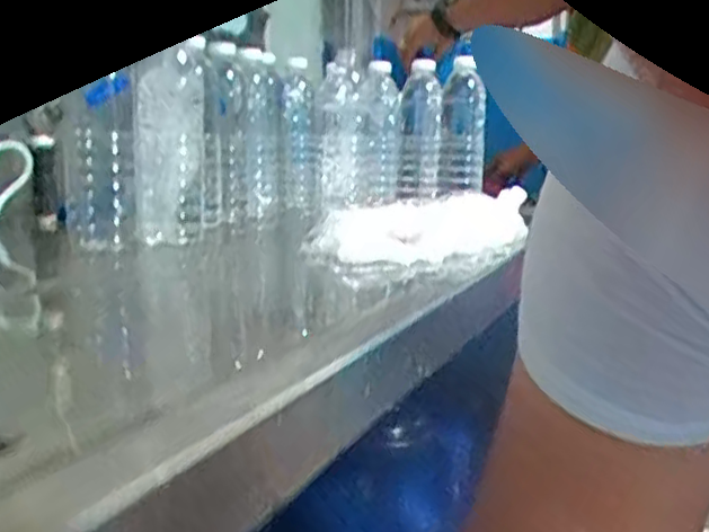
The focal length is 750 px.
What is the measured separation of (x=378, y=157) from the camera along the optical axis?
1046 millimetres

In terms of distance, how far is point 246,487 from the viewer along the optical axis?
0.863 feet

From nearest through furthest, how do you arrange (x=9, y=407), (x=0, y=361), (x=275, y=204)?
(x=0, y=361), (x=9, y=407), (x=275, y=204)

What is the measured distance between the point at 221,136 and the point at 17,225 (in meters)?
0.242

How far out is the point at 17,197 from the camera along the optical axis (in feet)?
2.684

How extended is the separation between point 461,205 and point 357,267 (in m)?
0.203

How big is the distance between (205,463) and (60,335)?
58.1cm

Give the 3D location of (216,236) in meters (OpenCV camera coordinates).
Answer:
(-0.153, -0.033, 0.839)

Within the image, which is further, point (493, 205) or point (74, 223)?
point (493, 205)

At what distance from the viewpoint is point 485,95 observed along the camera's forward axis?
102.1 centimetres

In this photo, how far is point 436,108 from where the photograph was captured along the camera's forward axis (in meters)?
1.031

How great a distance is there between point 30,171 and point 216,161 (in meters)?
0.197

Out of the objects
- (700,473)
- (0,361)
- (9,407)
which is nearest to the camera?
(700,473)

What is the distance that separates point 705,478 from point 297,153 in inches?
32.11

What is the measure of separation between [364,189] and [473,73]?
0.215 m

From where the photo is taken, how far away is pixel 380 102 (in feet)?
3.427

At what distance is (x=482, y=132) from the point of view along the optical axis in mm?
1018

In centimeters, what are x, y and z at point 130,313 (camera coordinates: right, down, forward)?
(-19.6, 4.2, 65.7)

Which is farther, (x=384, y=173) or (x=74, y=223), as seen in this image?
(x=384, y=173)

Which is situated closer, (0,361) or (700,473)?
(700,473)

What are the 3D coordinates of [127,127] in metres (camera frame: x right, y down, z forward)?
(-0.203, -0.124, 0.674)

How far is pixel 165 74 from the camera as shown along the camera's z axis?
0.679m

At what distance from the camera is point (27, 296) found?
653 millimetres
